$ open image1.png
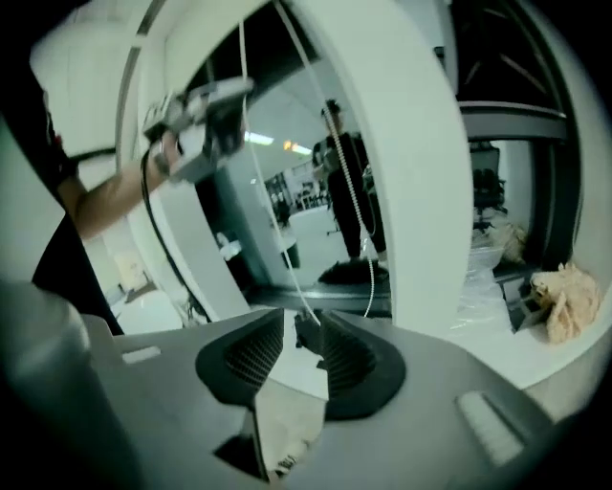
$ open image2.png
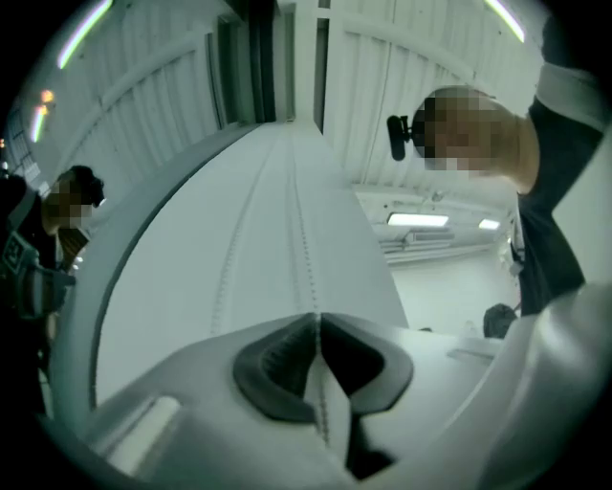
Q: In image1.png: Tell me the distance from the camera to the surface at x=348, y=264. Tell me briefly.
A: Around 75.6 cm.
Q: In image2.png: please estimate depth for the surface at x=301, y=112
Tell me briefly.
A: Approximately 82.3 cm.
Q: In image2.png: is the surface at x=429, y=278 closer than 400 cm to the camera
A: Yes.
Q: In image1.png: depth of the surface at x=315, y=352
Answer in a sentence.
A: I'd say 43.0 cm.
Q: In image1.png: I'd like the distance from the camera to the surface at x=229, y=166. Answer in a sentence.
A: I'd say 81.1 cm.
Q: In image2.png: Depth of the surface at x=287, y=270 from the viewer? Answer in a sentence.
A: Its depth is about 14.1 cm.
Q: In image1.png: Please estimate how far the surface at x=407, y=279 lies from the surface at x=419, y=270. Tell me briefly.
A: Best guess: 1.8 cm.
